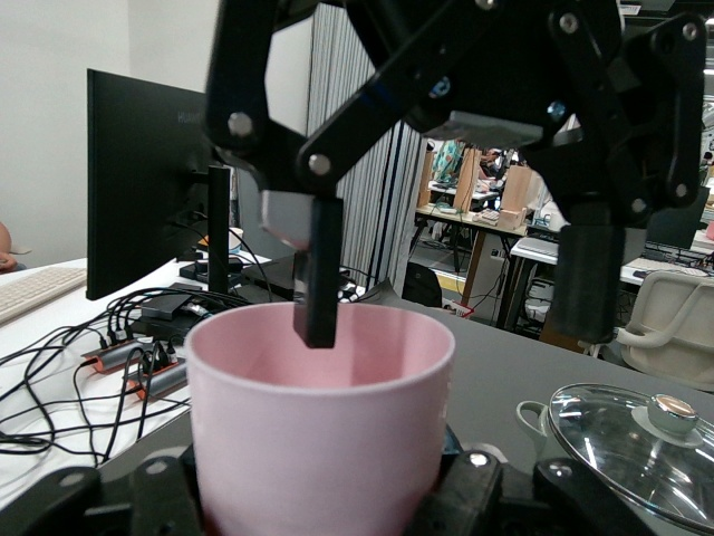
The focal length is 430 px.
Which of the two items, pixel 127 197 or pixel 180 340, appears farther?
pixel 180 340

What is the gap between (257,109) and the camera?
4.42 inches

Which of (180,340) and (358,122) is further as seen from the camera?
(180,340)

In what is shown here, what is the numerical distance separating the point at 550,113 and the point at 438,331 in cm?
8.5

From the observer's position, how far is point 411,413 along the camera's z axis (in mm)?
89

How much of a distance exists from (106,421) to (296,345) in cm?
60.5

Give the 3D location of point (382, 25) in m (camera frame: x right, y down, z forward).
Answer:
(0.007, -0.076, 0.131)

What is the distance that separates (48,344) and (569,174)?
0.886 metres

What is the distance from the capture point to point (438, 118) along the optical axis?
0.434ft

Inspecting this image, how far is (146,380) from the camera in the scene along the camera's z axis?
65.7 centimetres

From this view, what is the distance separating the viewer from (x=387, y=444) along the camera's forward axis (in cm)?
8.6

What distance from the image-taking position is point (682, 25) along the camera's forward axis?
15.1 centimetres

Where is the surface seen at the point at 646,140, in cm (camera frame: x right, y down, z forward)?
(10.8, -5.0, 16.2)

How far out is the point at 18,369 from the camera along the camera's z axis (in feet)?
2.258

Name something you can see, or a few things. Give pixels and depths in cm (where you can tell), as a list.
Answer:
- glass lid (636, 438)
- cup (318, 436): 8.1 cm

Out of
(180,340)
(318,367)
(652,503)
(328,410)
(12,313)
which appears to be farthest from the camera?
(12,313)

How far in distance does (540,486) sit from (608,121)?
117 mm

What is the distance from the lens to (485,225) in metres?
2.493
